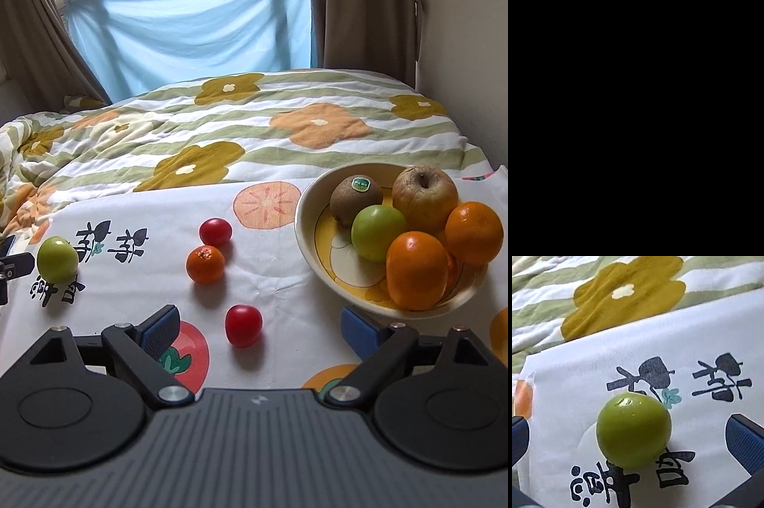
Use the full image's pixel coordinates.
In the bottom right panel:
**What's the z-distance of the loose green apple at (633,431) from the camera?
(1) 436 mm
(2) 218 mm**
2

**Before I do anything, I need to know how wide the loose green apple at (633,431) is.
(1) 189 mm
(2) 54 mm
(3) 101 mm**
2

